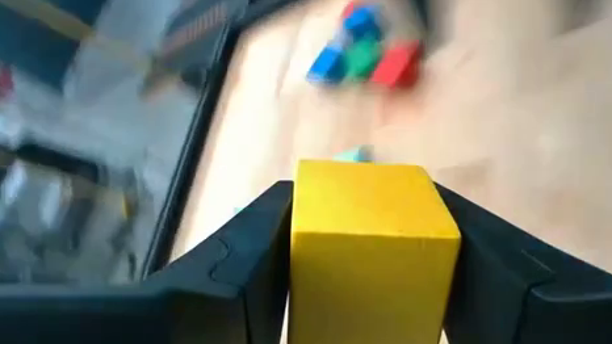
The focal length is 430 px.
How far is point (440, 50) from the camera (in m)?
0.36
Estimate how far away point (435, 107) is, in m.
0.33
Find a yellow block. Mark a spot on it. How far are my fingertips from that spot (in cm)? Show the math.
Where the fingertips would meet: pixel (354, 207), depth ≈ 11.0 cm
Yellow block: pixel (372, 254), depth ≈ 7.6 cm
Ahead = object depth - fingertip depth = 7.6 - 11.0 = -3.4 cm
Right of the fingertips ≈ 0.0 cm
Down from the fingertips ≈ 0.3 cm
Straight-line distance = √(ahead² + right² + down²) = √((-3.4)² + 0.0² + 0.3²) = 3.4 cm
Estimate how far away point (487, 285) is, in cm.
6.7
